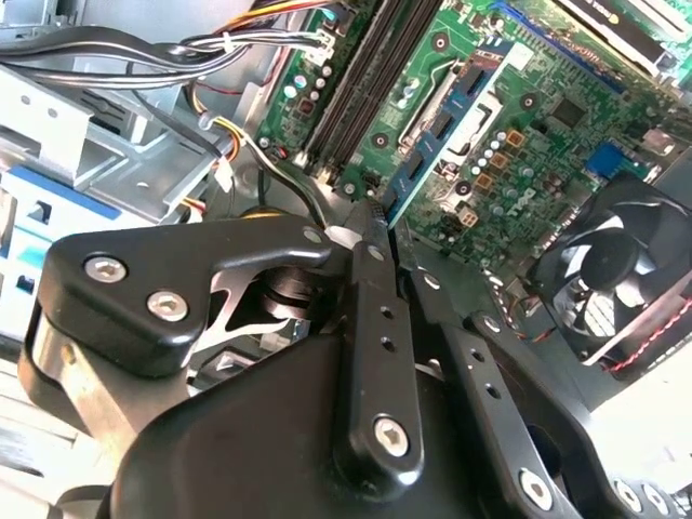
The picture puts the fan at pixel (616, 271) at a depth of 239 millimetres.
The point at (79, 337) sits 72 millimetres from the camera.
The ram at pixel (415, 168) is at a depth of 159 millimetres.
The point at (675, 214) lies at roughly 224 millimetres from the camera.
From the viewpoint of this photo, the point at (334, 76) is 286 millimetres away.
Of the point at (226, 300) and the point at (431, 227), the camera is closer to the point at (226, 300).
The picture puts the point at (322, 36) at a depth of 258 millimetres.
